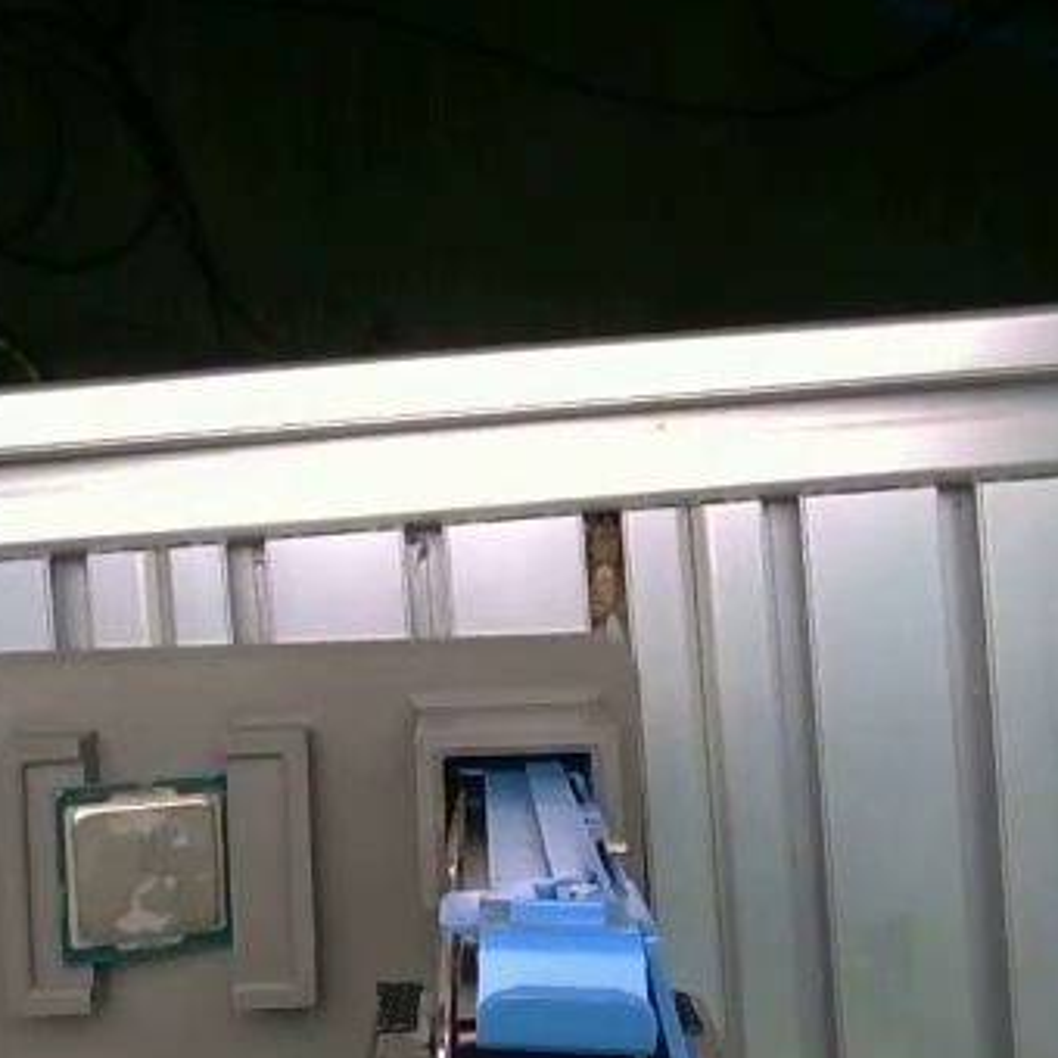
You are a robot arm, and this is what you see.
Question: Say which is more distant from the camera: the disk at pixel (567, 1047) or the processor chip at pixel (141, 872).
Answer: processor chip

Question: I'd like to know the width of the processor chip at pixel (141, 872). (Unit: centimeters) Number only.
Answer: 3.4

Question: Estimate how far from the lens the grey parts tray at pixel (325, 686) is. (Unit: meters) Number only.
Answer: 0.268

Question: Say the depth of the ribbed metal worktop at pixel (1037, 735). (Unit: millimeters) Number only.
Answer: 277

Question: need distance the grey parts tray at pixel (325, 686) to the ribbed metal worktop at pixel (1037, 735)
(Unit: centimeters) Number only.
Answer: 16.0

